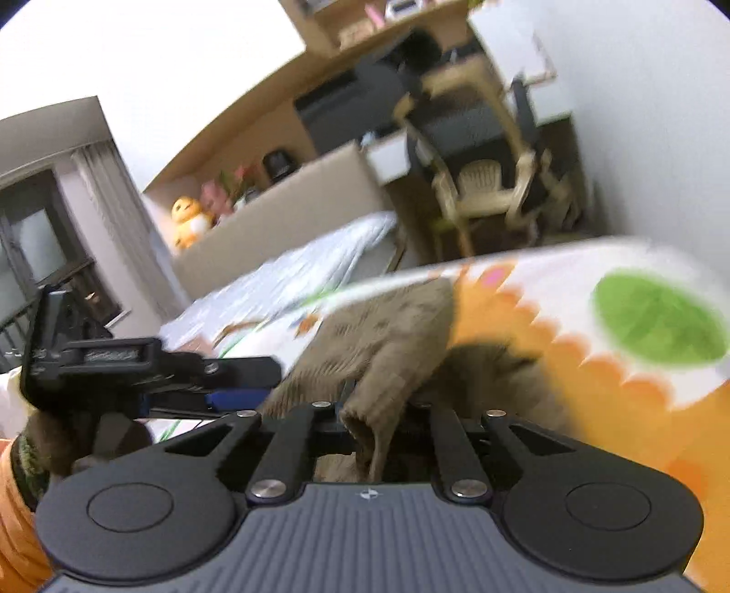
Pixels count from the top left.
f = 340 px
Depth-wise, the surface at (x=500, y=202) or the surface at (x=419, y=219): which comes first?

surface at (x=500, y=202)

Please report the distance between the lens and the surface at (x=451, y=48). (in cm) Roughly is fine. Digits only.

144

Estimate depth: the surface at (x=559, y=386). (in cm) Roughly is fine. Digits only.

22

